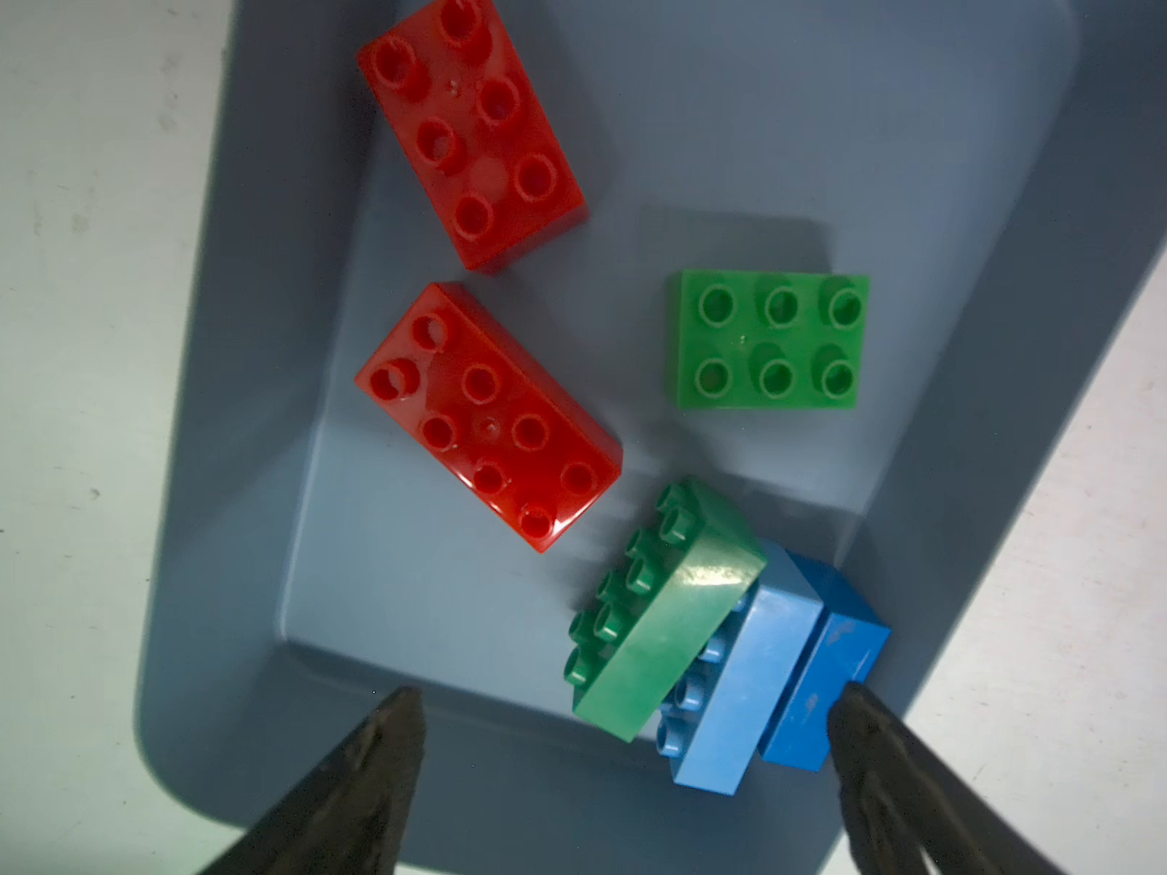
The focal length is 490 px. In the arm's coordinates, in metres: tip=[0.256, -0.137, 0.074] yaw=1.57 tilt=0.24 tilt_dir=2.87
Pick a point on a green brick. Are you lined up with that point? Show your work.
Green brick: at (668, 606)
Where the gripper would land: (624, 595)
Error right in the image ≈ 0.011 m
Error up in the image ≈ 0.001 m
Image right, in the arm's axes = (cos(yaw), sin(yaw)) = (cos(1.57), sin(1.57)) = (0.001, 1.000)
Image up, in the arm's axes = (-sin(yaw), cos(yaw)) = (-1.000, 0.001)
Move = error right × image right + error up × image up = 0.011 × (0.001, 1.000) + 0.001 × (-1.000, 0.001) = (-0.001, 0.011) m
Goal = tip + move = (0.256, -0.137) + (-0.001, 0.011) = (0.255, -0.126) m
Length of the move = √((-0.001)² + 0.011²) = 0.011 m
Lined up (within 0.02 m)? 0.011 < 0.02, so yes
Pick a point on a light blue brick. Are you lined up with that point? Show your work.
Light blue brick: at (743, 682)
Where the gripper would land: (624, 595)
Error right in the image ≈ 0.032 m
Error up in the image ≈ -0.023 m
Image right, in the arm's axes = (cos(yaw), sin(yaw)) = (cos(1.57), sin(1.57)) = (0.001, 1.000)
Image up, in the arm's axes = (-sin(yaw), cos(yaw)) = (-1.000, 0.001)
Move = error right × image right + error up × image up = 0.032 × (0.001, 1.000) + (-0.023) × (-1.000, 0.001) = (0.023, 0.032) m
Goal = tip + move = (0.256, -0.137) + (0.023, 0.032) = (0.279, -0.105) m
Length of the move = √(0.023² + 0.032²) = 0.039 m
Lined up (within 0.02 m)? 0.039 ≥ 0.02, so no
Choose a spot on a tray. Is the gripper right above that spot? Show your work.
Tray: at (258, 380)
Where the gripper would land: (624, 595)
Error right in the image ≈ -0.087 m
Error up in the image ≈ 0.055 m
Image right, in the arm's axes = (cos(yaw), sin(yaw)) = (cos(1.57), sin(1.57)) = (0.001, 1.000)
Image up, in the arm's axes = (-sin(yaw), cos(yaw)) = (-1.000, 0.001)
Move = error right × image right + error up × image up = -0.087 × (0.001, 1.000) + 0.055 × (-1.000, 0.001) = (-0.055, -0.087) m
Goal = tip + move = (0.256, -0.137) + (-0.055, -0.087) = (0.201, -0.224) m
Length of the move = √((-0.055)² + (-0.087)²) = 0.103 m
Lined up (within 0.02 m)? 0.103 ≥ 0.02, so no
